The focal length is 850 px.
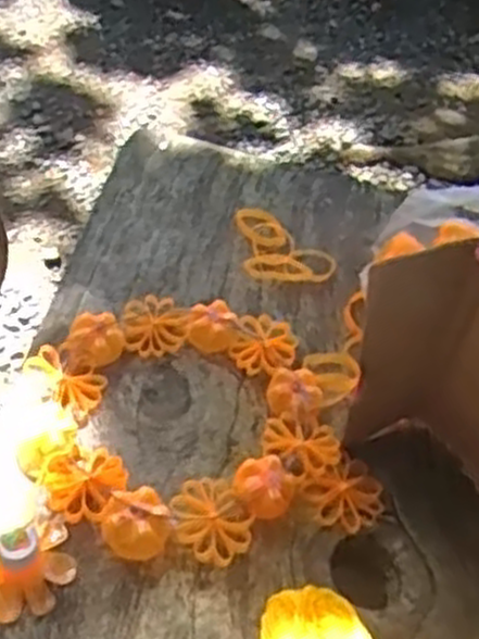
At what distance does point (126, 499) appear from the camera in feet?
2.162

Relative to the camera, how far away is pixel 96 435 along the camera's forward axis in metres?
0.724

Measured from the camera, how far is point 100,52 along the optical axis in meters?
2.500

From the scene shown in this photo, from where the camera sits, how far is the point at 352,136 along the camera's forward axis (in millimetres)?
2323

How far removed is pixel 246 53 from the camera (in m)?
2.616

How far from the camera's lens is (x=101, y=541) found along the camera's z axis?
65.9 cm

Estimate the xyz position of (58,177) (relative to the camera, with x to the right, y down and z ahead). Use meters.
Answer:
(-0.450, -0.351, 2.071)

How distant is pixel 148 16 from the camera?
104.64 inches

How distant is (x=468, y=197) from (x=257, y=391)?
0.936 ft

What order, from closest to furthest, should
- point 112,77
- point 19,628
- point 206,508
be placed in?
point 19,628, point 206,508, point 112,77

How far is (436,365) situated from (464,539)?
19.2 cm

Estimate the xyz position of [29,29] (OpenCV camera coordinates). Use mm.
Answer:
(-640, -879, 2483)

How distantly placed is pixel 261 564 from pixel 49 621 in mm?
162

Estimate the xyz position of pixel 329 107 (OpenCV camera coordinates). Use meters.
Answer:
(0.262, -0.613, 2.406)

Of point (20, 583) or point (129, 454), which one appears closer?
point (20, 583)

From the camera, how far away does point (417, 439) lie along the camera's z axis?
0.777m

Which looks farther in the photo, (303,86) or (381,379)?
(303,86)

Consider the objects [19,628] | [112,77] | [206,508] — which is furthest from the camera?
[112,77]

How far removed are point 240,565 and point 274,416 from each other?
4.94 inches

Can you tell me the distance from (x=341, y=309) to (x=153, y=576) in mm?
325

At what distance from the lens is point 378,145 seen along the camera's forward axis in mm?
2304

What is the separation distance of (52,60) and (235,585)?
201.3cm

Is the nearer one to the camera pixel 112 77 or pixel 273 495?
pixel 273 495
